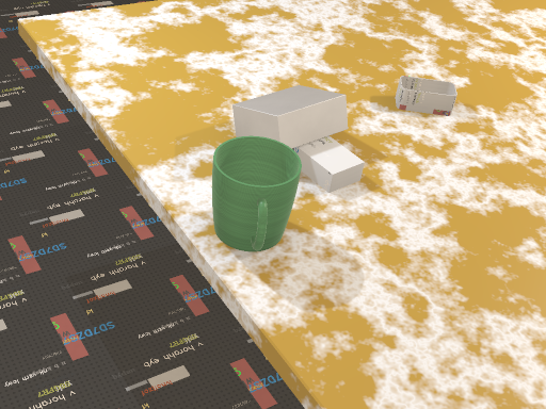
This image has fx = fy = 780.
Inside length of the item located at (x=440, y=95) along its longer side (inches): 3.3in
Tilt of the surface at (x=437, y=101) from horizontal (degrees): 90°
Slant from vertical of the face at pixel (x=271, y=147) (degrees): 1°
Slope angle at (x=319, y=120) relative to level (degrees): 70°
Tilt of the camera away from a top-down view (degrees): 52°
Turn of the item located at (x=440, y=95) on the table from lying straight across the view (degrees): 3°
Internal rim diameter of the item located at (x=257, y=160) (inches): 3.7in
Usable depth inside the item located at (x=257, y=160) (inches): 3.7in
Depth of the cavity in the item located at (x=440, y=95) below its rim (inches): 1.3in
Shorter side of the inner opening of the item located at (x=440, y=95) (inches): 1.6in
